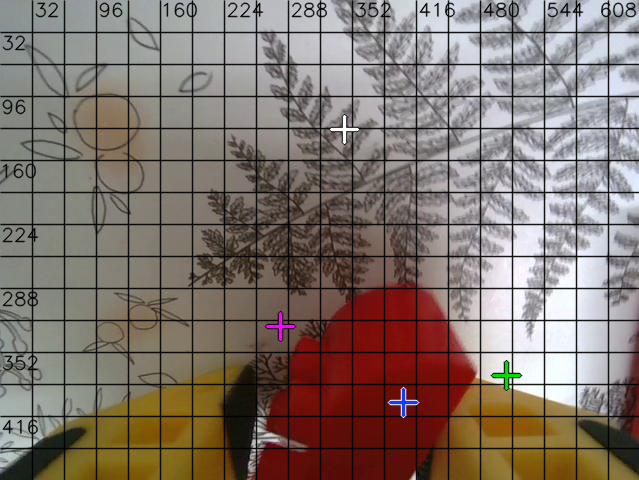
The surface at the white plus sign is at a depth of 8 cm.
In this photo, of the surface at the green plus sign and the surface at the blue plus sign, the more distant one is the surface at the green plus sign.
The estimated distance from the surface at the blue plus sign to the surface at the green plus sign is 5 cm.
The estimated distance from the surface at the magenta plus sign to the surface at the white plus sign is 5 cm.
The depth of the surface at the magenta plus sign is 9 cm.
